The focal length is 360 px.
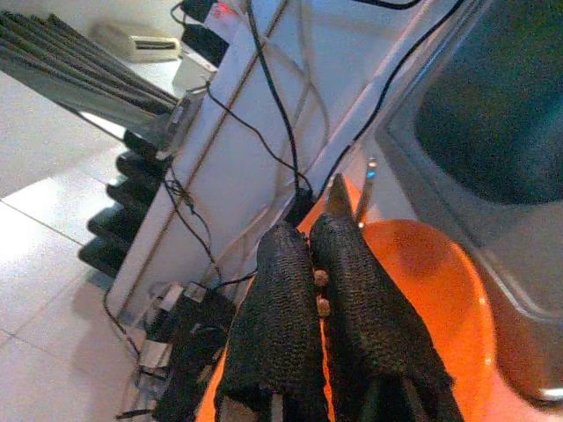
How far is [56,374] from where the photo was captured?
0.67 meters

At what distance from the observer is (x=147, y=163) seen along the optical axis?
26.69 inches

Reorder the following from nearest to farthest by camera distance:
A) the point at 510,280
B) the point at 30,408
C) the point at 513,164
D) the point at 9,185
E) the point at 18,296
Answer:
the point at 510,280
the point at 513,164
the point at 30,408
the point at 18,296
the point at 9,185

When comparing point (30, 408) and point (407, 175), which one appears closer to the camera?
point (407, 175)

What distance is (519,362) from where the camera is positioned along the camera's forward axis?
0.428ft

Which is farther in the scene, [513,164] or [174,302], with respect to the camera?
[174,302]

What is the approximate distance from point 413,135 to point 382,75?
0.18 metres

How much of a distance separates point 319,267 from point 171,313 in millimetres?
625

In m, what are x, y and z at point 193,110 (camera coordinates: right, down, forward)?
(-0.137, -0.154, 0.537)

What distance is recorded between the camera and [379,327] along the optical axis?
0.203 feet

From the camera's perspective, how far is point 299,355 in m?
0.06

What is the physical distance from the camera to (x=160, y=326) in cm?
66.4

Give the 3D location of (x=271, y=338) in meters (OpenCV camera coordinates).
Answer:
(-0.002, 0.022, 0.061)

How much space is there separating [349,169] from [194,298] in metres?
0.37

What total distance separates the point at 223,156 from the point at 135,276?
340 mm

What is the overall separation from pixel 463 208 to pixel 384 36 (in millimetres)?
367

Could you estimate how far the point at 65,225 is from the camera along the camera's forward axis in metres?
0.93

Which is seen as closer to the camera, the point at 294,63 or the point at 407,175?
the point at 407,175

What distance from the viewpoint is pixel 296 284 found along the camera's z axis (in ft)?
0.23

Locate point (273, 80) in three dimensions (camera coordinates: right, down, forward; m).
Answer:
(-0.017, -0.191, 0.514)

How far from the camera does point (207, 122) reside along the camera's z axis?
0.55 metres

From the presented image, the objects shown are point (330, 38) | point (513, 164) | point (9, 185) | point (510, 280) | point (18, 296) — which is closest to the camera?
point (510, 280)

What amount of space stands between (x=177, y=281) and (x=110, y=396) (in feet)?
0.81
